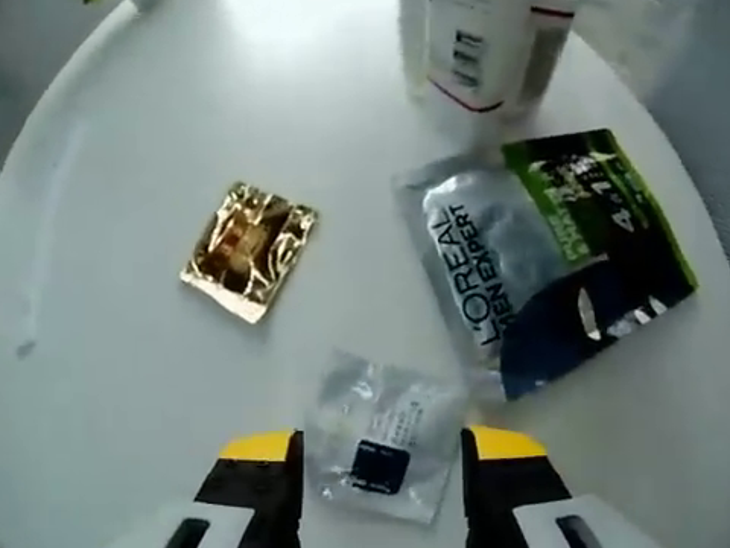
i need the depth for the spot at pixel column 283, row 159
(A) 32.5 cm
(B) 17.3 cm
B

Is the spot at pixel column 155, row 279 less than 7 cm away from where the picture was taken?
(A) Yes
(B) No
B

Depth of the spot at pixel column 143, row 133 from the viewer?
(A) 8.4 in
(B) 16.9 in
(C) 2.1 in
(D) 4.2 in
A

